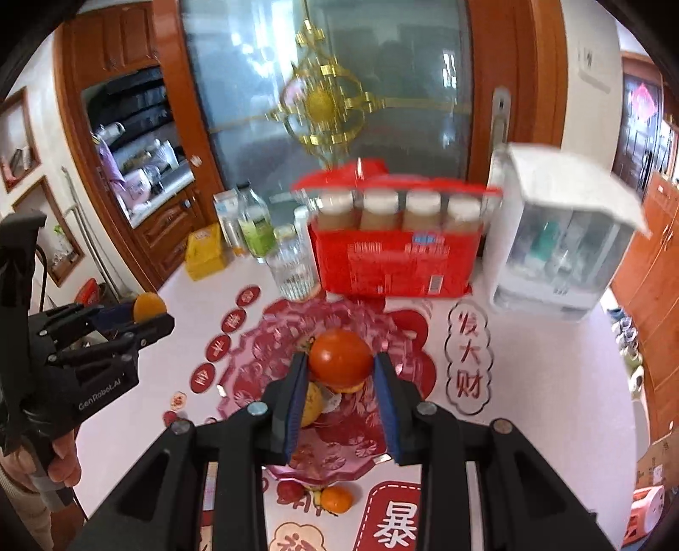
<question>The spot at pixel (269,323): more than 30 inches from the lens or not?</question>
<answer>no</answer>
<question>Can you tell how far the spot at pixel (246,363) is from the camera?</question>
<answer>14.2 inches</answer>
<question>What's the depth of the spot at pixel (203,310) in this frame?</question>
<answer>20.5 inches</answer>
